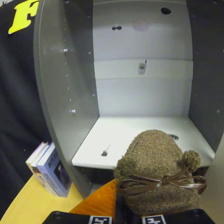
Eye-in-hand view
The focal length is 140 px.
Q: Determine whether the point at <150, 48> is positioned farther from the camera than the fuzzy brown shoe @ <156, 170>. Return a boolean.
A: true
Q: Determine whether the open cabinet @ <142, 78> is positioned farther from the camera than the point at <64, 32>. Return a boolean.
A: true
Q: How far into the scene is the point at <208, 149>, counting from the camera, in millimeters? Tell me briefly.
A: The camera is separated from the point at <208, 149> by 288 millimeters.
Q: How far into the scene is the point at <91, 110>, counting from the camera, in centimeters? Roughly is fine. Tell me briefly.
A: From the lens, the point at <91, 110> is about 47 centimeters away.
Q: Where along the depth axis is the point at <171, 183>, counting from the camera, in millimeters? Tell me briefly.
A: Relative to the camera, the point at <171, 183> sits at a depth of 86 millimeters.
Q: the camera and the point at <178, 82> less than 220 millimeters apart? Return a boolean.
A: false
